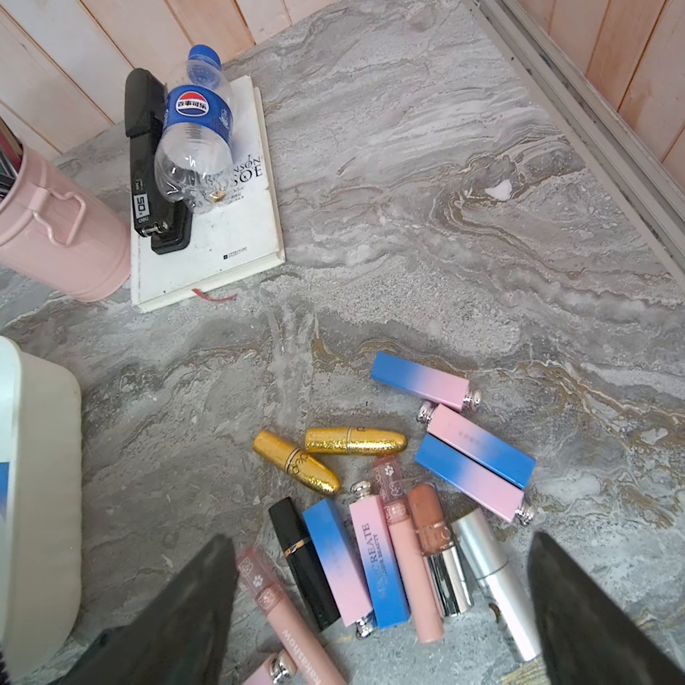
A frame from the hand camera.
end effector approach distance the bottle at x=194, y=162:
28.5 cm
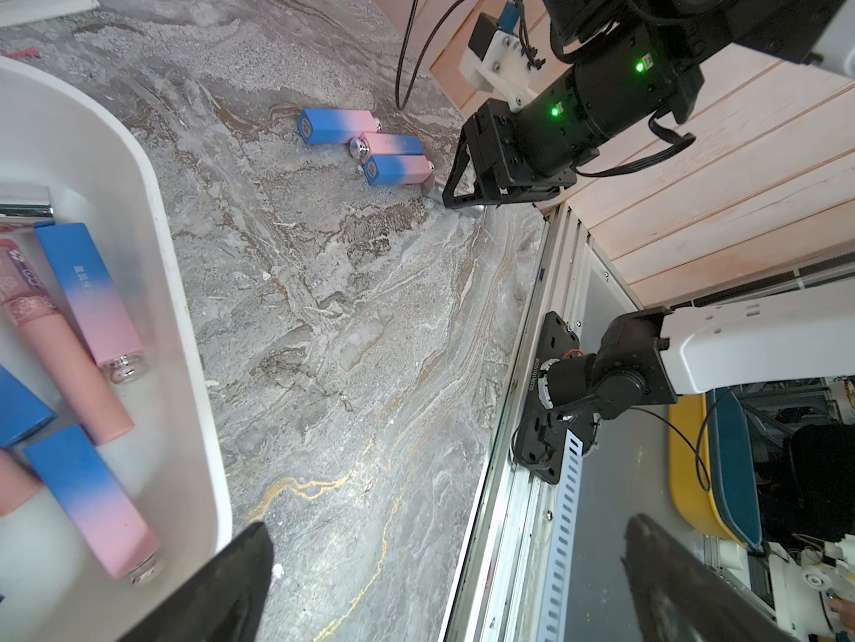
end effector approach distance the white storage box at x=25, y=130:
12.8 cm
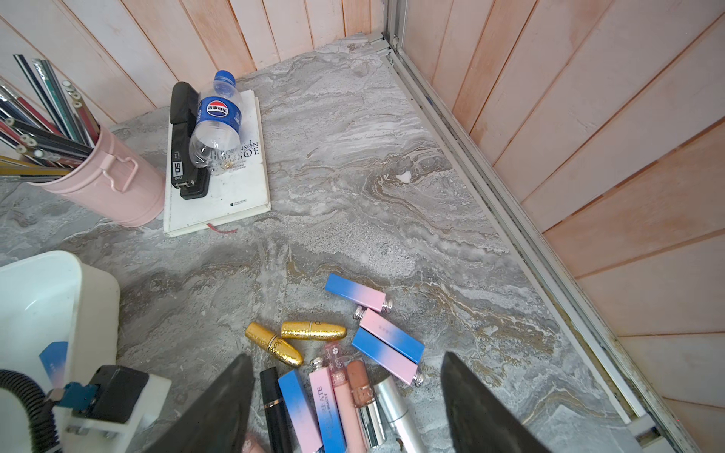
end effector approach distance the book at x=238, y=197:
27.5 cm
